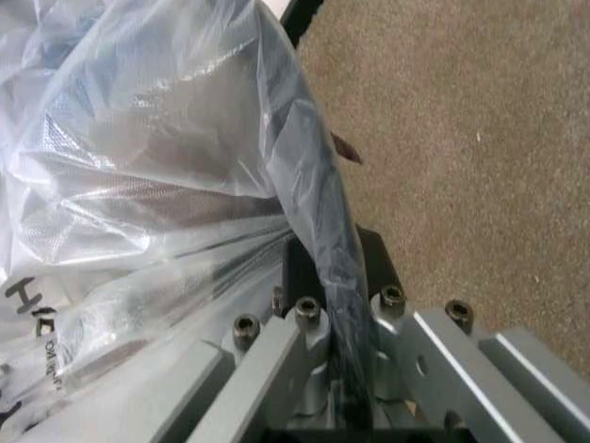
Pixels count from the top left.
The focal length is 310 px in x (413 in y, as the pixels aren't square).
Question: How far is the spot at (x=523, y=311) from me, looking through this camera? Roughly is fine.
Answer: 309mm.

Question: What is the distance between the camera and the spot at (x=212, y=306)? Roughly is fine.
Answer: 131mm.

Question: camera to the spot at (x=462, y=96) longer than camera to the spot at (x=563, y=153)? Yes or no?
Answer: Yes.

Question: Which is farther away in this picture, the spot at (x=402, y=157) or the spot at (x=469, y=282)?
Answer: The spot at (x=402, y=157).

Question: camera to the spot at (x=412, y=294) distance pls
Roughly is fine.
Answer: 371mm.

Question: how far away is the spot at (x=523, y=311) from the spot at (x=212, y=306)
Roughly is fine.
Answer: 324mm.

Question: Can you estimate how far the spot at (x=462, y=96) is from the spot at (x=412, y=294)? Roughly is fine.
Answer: 186mm.

